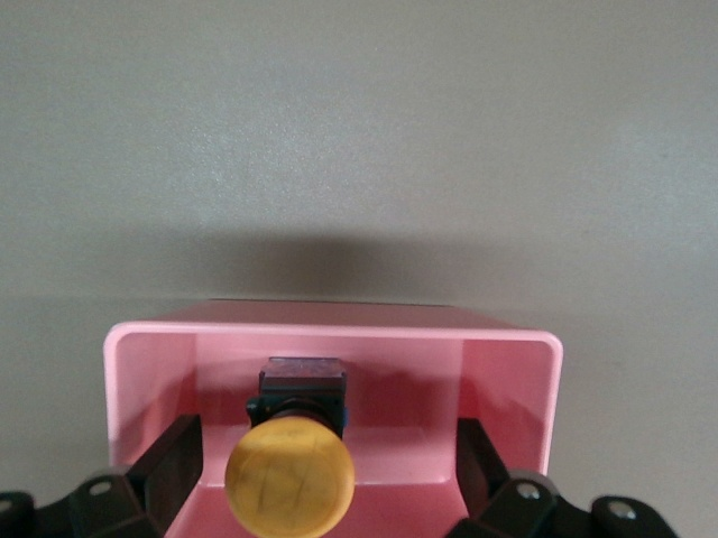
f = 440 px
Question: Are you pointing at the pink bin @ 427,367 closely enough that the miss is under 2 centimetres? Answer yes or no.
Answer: no

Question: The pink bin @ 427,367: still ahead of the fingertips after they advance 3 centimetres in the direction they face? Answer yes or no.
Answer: yes

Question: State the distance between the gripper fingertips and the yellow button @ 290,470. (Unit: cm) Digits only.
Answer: 4.3

